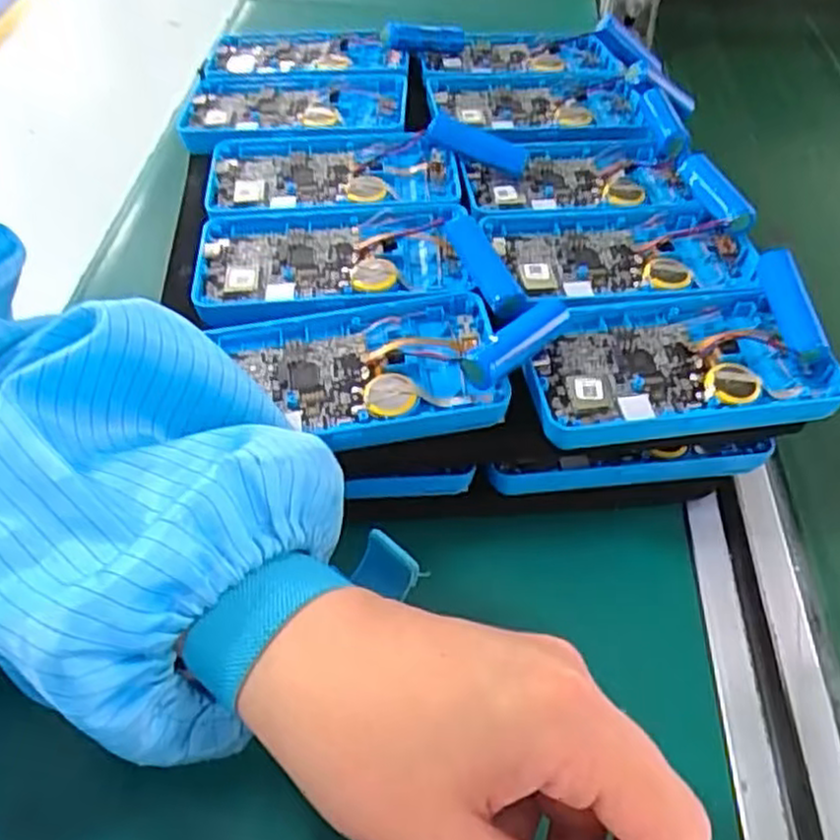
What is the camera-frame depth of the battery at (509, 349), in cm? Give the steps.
Edges: (466, 378), (566, 304)
Actual size across the view: about 4.8 cm
Apparent size = sqrt((566 - 466)^2 + (378 - 304)^2) = 124 px
Focal length: about 750 px
Depth = focal length * actual size / apparent size = 750 * 4.8 / 124 = 29.0 cm
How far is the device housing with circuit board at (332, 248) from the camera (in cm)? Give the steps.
Edges: (190, 293), (463, 268)
Actual size across the view: about 11.9 cm
Apparent size = sqrt((463 - 190)^2 + (293 - 268)^2) = 274 px
Depth = focal length * actual size / apparent size = 750 * 11.9 / 274 = 32.6 cm
